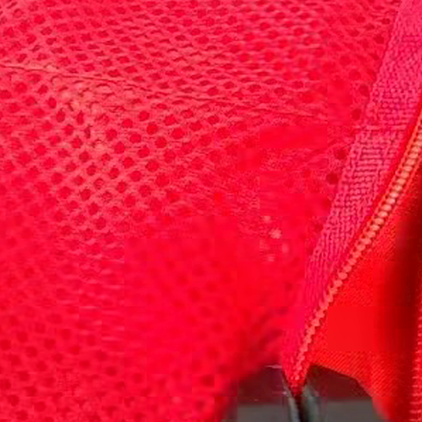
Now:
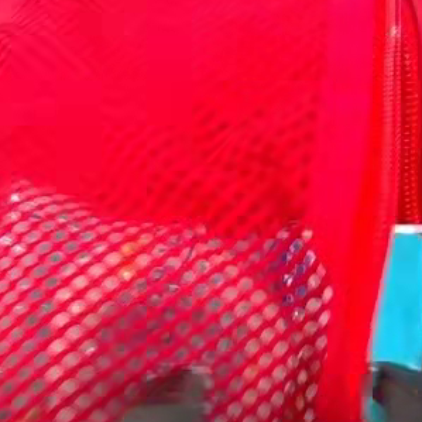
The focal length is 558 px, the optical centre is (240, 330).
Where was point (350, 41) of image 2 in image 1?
out of view
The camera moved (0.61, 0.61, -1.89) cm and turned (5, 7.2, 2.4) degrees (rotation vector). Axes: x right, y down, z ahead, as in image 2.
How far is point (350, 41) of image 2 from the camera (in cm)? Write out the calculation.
In image 1: out of view, so can't triangulate
Depth ≈ 13.8 cm
